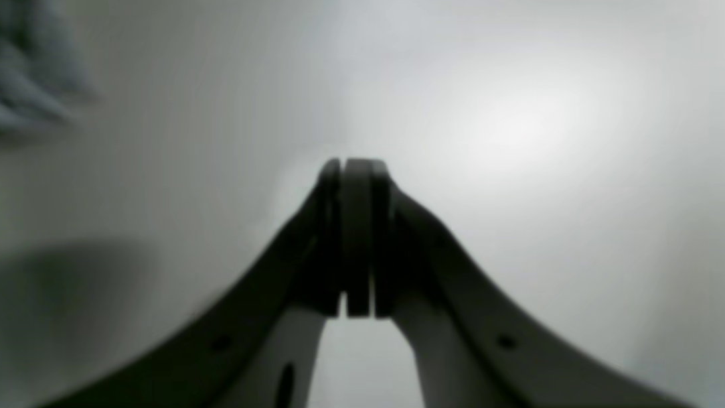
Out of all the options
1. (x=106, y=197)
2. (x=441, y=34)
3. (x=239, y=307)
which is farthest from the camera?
(x=441, y=34)

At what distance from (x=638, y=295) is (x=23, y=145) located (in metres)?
0.372

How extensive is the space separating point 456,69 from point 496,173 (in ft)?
0.208

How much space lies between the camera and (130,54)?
14.7 cm

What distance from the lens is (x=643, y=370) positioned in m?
0.282

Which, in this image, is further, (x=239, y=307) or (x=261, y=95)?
(x=261, y=95)

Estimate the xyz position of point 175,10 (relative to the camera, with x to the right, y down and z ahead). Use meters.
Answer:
(-0.077, -0.079, 0.153)

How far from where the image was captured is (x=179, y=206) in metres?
0.154

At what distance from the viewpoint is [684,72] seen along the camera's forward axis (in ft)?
0.911

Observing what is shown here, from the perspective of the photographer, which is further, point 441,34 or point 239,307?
point 441,34

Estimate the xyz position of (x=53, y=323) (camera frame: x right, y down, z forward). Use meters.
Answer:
(-0.118, 0.046, 0.139)

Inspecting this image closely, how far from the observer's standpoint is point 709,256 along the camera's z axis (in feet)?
1.005

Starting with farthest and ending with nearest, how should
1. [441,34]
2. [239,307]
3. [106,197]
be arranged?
[441,34]
[106,197]
[239,307]

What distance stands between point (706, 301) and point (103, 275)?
0.439m

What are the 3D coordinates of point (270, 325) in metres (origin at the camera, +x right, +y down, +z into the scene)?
(-0.015, 0.020, 0.060)

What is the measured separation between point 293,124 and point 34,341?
132mm

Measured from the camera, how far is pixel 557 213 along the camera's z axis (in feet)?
0.766

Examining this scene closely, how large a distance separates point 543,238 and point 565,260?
0.084 ft

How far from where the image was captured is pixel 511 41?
0.711ft

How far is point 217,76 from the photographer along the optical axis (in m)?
0.159

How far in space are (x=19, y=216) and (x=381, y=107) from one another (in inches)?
6.09

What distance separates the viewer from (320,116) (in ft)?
0.578
